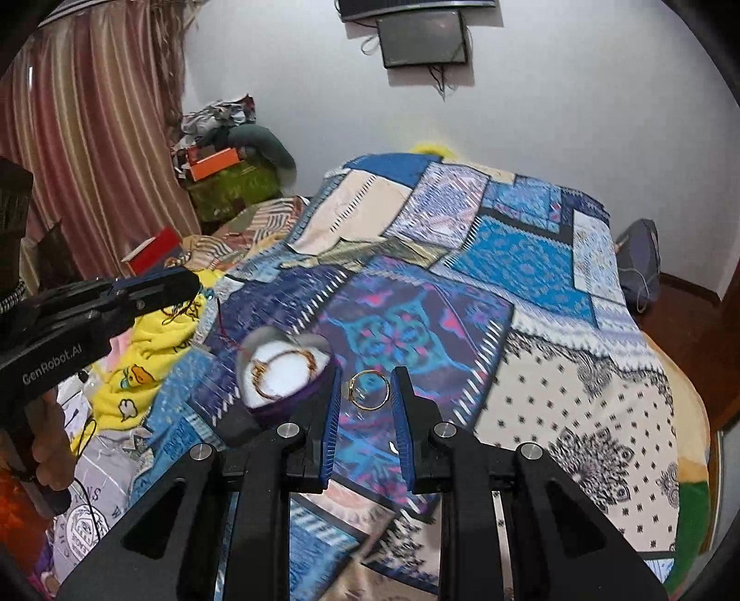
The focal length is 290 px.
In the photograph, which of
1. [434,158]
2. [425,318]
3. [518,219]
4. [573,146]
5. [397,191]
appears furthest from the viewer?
[573,146]

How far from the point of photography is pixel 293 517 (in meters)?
0.170

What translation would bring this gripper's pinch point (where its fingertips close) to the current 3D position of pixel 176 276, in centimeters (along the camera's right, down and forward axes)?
(-10.2, -5.3, 0.4)

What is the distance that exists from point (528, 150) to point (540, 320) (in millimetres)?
1185

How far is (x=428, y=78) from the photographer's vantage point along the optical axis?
991mm

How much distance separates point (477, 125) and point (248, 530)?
57.67 inches

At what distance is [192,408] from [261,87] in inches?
72.52

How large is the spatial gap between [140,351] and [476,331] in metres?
0.584

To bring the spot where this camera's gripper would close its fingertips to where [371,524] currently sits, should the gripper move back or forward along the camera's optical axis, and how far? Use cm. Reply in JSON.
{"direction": "forward", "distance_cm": 3.5}

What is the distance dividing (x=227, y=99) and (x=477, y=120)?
4.977ft

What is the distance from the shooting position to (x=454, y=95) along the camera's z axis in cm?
100.1

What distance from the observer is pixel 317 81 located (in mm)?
1190

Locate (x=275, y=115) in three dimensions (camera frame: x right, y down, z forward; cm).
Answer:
(-52.6, -116.9, 142.0)

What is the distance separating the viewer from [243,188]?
1.460m

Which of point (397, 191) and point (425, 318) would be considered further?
point (397, 191)

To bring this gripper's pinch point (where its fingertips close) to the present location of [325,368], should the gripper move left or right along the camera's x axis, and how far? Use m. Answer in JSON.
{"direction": "left", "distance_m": 0.032}

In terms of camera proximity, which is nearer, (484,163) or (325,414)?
(325,414)

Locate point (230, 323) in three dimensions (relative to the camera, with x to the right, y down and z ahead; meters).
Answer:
(-0.178, 0.025, 0.362)

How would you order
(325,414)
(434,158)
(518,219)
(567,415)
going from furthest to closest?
(434,158) → (518,219) → (567,415) → (325,414)

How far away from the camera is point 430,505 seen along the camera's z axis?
6.71 inches

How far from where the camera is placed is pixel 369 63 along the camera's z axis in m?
1.033

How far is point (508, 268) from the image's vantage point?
1.467 feet

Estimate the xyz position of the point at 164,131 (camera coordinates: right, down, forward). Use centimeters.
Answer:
(-133.6, -119.2, 132.8)

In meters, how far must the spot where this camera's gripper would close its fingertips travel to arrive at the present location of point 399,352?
0.145

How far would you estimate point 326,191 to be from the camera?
0.654m

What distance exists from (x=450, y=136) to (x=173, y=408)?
146.0 cm
